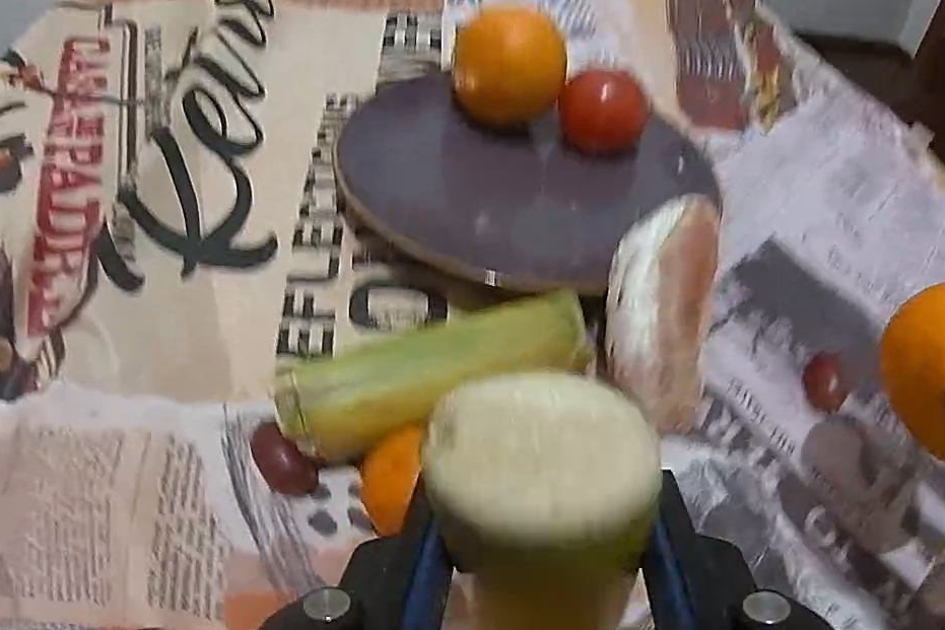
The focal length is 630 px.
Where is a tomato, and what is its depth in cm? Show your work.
Position in the image: (602, 108)
Edges: (559, 112), (649, 112)
Size in the image = 649 - 559 = 90 px
Physical size ≈ 4.9 cm
Depth = focal length · physical size / size in the image = 630 · 4.9 / 90 = 34.3 cm
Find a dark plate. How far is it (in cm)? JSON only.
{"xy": [524, 213], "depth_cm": 29.3}
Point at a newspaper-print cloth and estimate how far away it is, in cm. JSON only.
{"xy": [55, 313], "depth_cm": 21.0}
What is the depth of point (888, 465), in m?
0.24
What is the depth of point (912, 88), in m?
1.82
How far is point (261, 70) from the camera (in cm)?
34.1
